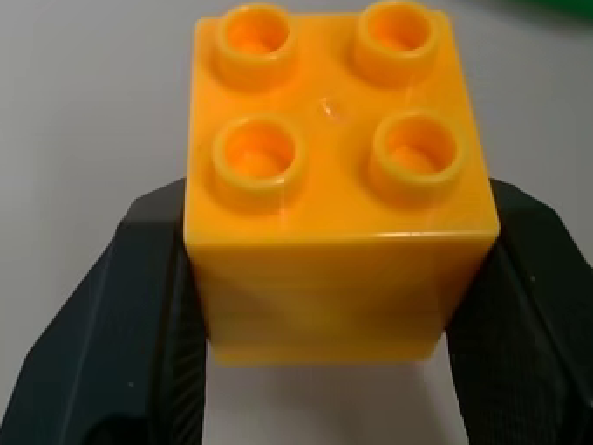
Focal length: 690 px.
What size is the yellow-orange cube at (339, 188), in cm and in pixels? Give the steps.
True size ≈ 4.6 cm
Endpoints: (333, 14), (345, 360)
Size in the image = √((345 - 333)² + (360 - 14)²) = 346 px
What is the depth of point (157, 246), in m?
0.075
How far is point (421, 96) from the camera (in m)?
0.081
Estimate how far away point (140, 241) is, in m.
0.076
